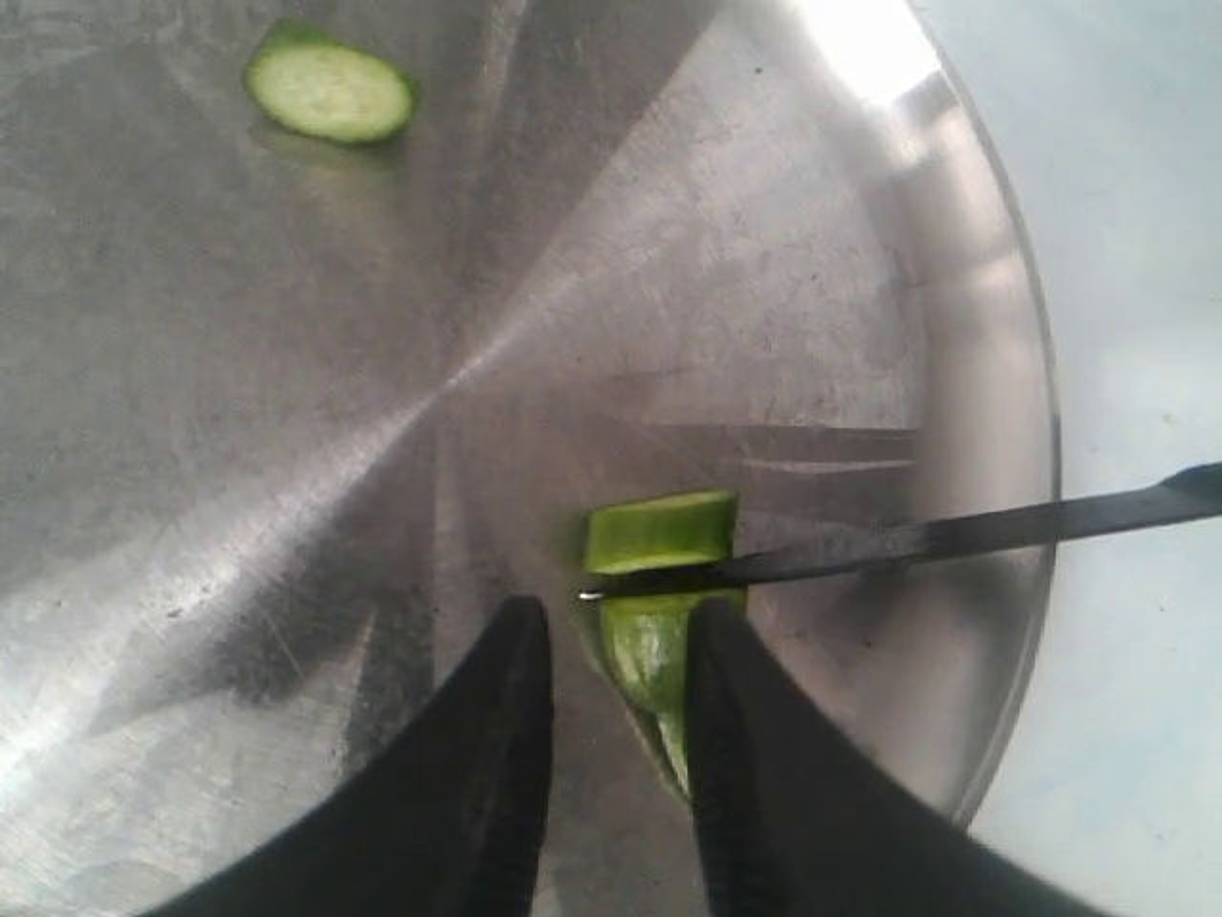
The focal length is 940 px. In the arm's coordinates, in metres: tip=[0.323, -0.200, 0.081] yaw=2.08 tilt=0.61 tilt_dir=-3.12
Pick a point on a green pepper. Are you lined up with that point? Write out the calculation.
Green pepper: pixel (659, 610)
Where the gripper would land if lowered straight down: (529, 640)
Error right in the picture ~ 0.017 m
Error up in the picture ~ 0.006 m
Picture right, in the arm's axes = (cos(yaw), sin(yaw)) = (cos(2.08), sin(2.08)) = (-0.487, 0.873)
Picture up, in the arm's axes = (-sin(yaw), cos(yaw)) = (-0.873, -0.487)
Move = error right * picture right + error up * picture up = 0.017 * (-0.487, 0.873) + 0.006 * (-0.873, -0.487) = (-0.014, 0.012) m
Target = tip + move = (0.323, -0.200) + (-0.014, 0.012) = (0.309, -0.188) m
Distance to move = sqrt((-0.014)**2 + 0.012**2) = 0.018 m
Lined up (within 0.02 m)? 0.018 < 0.02, so yes
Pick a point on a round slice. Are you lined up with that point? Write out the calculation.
Round slice: pixel (327, 86)
Where the gripper would land if lowered straight down: (529, 640)
Error right in the picture ~ -0.040 m
Error up in the picture ~ 0.092 m
Picture right, in the arm's axes = (cos(yaw), sin(yaw)) = (cos(2.08), sin(2.08)) = (-0.487, 0.873)
Picture up, in the arm's axes = (-sin(yaw), cos(yaw)) = (-0.873, -0.487)
Move = error right * picture right + error up * picture up = -0.040 * (-0.487, 0.873) + 0.092 * (-0.873, -0.487) = (-0.061, -0.080) m
Target = tip + move = (0.323, -0.200) + (-0.061, -0.080) = (0.262, -0.280) m
Distance to move = sqrt((-0.061)**2 + (-0.080)**2) = 0.101 m
Lined up (within 0.02 m)? 0.101 >= 0.02, so no
